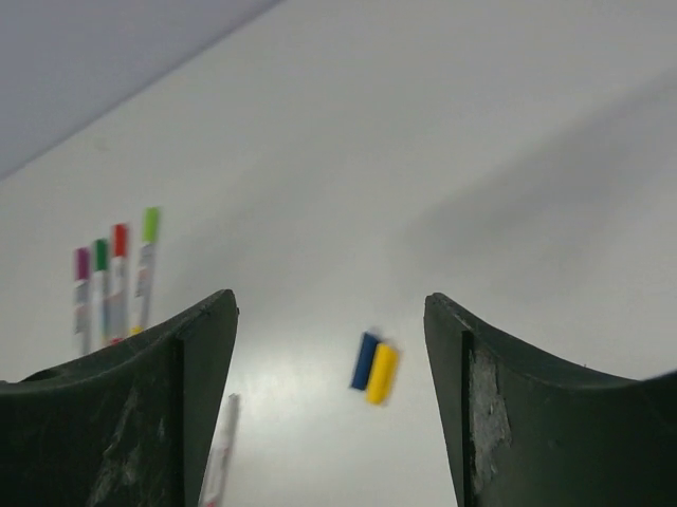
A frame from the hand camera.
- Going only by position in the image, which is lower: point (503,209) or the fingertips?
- the fingertips
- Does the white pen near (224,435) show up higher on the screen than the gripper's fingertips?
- no
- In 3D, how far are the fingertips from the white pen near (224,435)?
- 236 millimetres
